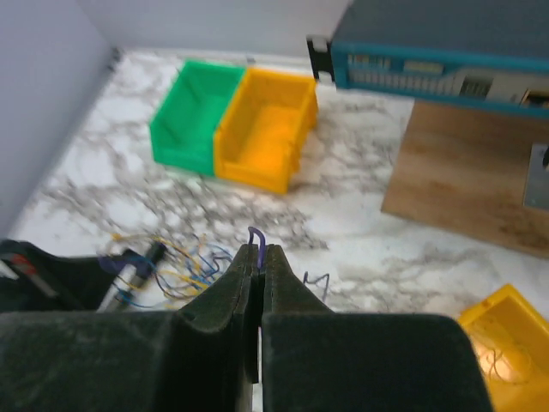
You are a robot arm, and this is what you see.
**Question:** How far away does the wooden board sit from the point where this was shot?
Options: 471 mm | 230 mm
**Answer:** 471 mm

**Question:** What's the adjoining yellow bin at pixel (269, 116)'s width?
Options: 129 mm | 63 mm
**Answer:** 129 mm

**Question:** Find the distance between the adjoining yellow bin at pixel (269, 116) and the camera.
Options: 966 mm | 592 mm | 1576 mm
**Answer:** 592 mm

**Question:** How far would I have to move to get from the adjoining yellow bin at pixel (269, 116) to the wooden board at pixel (458, 179) in a straight line?
Options: 165 mm | 318 mm
**Answer:** 318 mm

